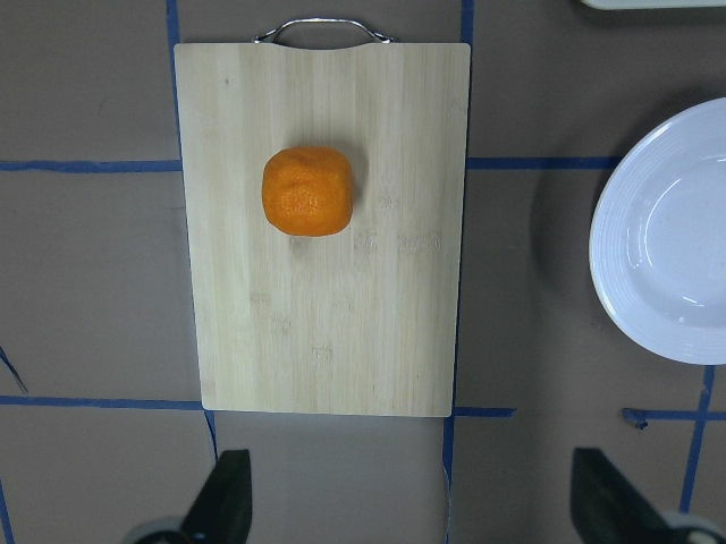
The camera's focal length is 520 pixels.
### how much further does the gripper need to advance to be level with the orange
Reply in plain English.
Roughly 23.9 centimetres ahead of the tips.

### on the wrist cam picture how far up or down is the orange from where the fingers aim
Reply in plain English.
The orange is 10.2 centimetres up.

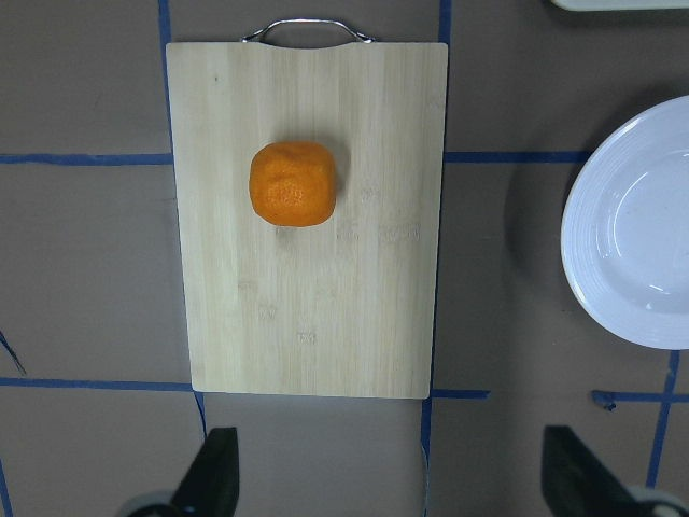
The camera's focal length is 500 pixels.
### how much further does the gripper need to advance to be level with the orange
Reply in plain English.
Roughly 23.8 centimetres ahead of the tips.

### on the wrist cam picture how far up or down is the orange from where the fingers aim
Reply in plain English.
The orange is 9.3 centimetres up.

